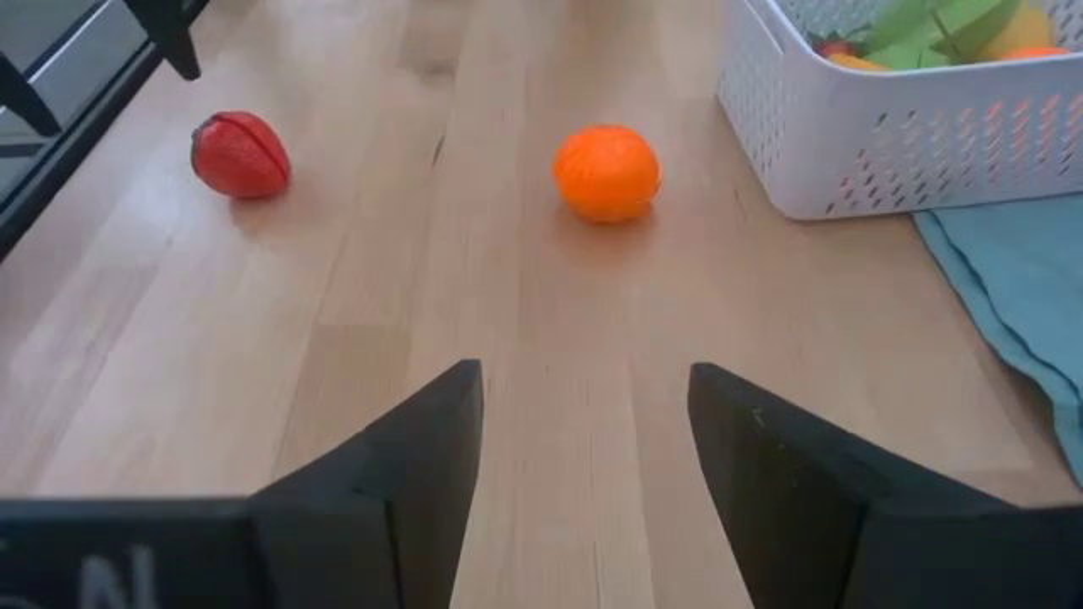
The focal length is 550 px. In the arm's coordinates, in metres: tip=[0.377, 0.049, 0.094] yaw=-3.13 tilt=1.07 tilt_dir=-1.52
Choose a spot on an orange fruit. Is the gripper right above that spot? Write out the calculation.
Orange fruit: at (606, 171)
Going straight down, the gripper lands at: (595, 552)
Gap right in the picture ~ 0.016 m
Gap up in the picture ~ 0.158 m
Picture right, in the arm's axes = (cos(yaw), sin(yaw)) = (cos(-3.13), sin(-3.13)) = (-1.000, -0.012)
Picture up, in the arm's axes = (-sin(yaw), cos(yaw)) = (0.012, -1.000)
Move = gap right * picture right + gap up * picture up = 0.016 * (-1.000, -0.012) + 0.158 * (0.012, -1.000) = (-0.014, -0.158) m
Target = tip + move = (0.377, 0.049) + (-0.014, -0.158) = (0.363, -0.109) m
Distance to move = sqrt((-0.014)**2 + (-0.158)**2) = 0.159 m
Lined up (within 0.02 m)? 0.159 >= 0.02, so no
